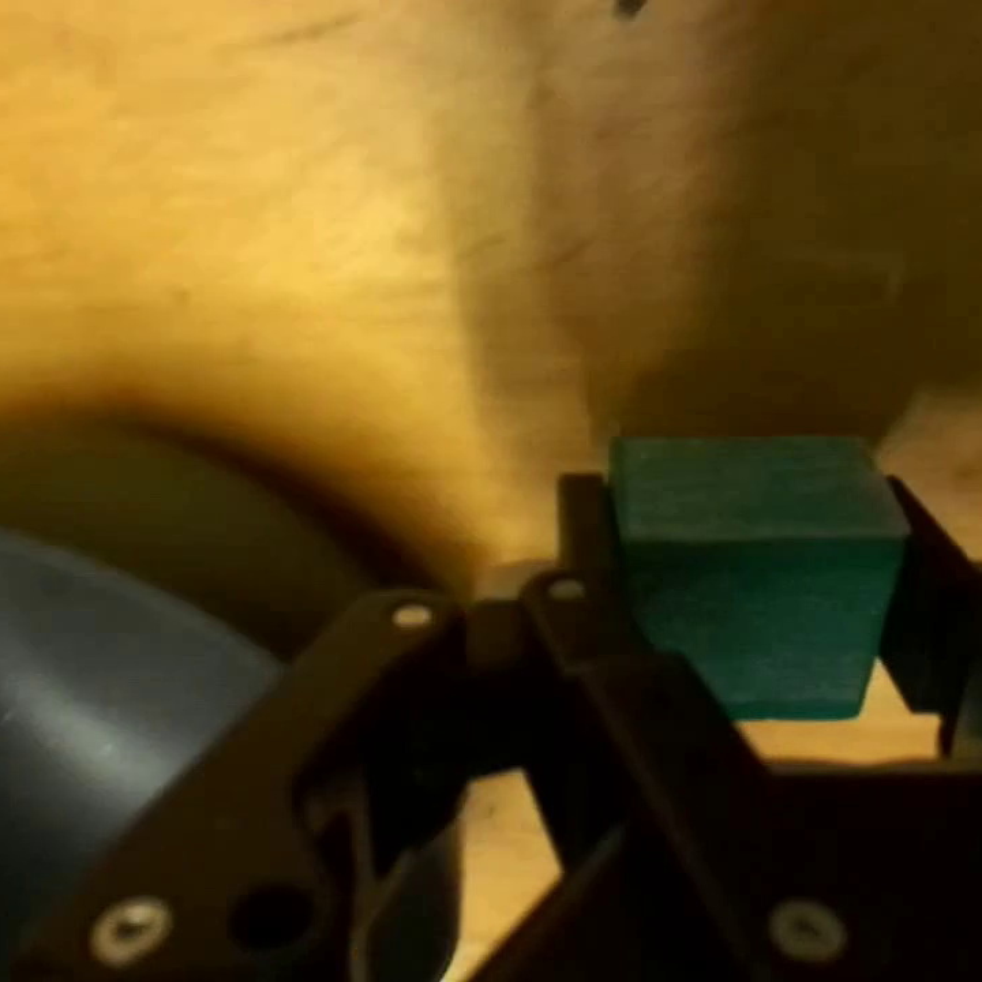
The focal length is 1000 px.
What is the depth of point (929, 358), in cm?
18.5
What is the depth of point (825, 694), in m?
0.154
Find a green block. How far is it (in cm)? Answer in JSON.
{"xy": [765, 587], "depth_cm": 14.4}
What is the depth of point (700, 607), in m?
0.147
